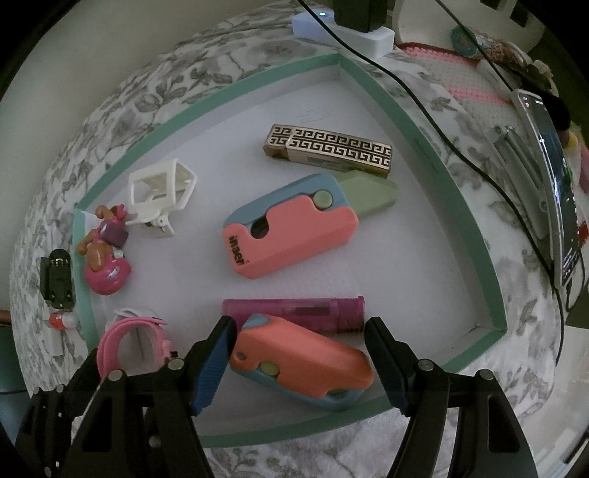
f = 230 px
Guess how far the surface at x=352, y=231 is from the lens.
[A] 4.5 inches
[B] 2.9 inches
[A] 4.5 inches
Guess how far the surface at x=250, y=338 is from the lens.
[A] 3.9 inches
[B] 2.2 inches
[A] 3.9 inches
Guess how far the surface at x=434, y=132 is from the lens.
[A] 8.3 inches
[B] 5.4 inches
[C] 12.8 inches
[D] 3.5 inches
[B] 5.4 inches
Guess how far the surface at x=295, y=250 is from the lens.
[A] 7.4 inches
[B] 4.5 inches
[B] 4.5 inches
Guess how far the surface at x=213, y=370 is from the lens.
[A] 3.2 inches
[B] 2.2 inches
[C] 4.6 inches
[A] 3.2 inches
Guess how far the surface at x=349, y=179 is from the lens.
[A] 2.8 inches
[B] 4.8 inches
[B] 4.8 inches
